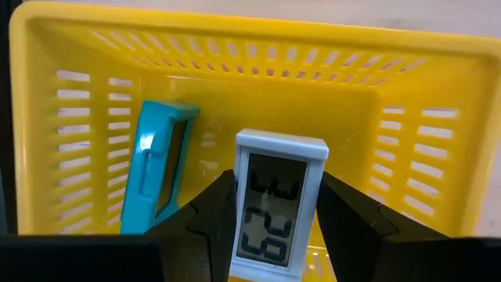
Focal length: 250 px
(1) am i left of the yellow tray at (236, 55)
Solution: no
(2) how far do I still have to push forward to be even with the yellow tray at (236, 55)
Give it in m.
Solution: 0.006
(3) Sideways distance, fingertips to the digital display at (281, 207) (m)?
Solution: right: 0.001
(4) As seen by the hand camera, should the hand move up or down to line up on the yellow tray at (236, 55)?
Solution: up
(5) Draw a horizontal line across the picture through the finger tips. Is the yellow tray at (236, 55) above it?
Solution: yes
